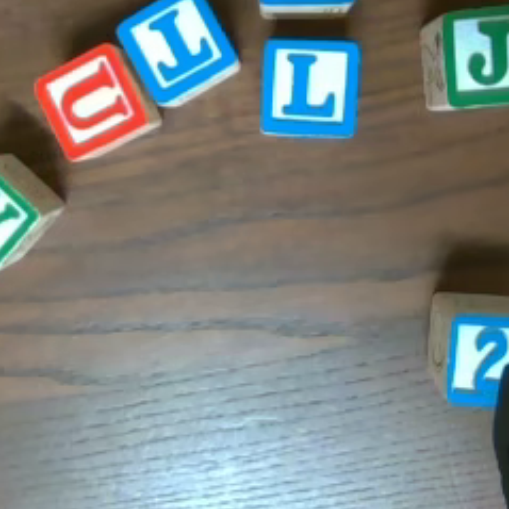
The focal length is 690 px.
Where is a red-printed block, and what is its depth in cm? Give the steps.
Position in the image: (96, 107)
Opposite edges: (72, 60), (118, 146)
Size in pixels = sqrt((118 - 72)**2 + (146 - 60)**2) = 98 px
Physical size ~ 3.2 cm
Depth = focal length * physical size / size in pixels = 690 * 3.2 / 98 = 22.5 cm
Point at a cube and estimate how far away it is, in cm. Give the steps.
Position in the image: (480, 43)
Opposite edges: (478, 8), (487, 106)
Size in pixels = sqrt((487 - 478)**2 + (106 - 8)**2) = 98 px
Physical size ~ 3.0 cm
Depth = focal length * physical size / size in pixels = 690 * 3.0 / 98 = 21.1 cm
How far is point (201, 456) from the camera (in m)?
0.266
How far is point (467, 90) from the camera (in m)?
0.214
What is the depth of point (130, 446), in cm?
26.8
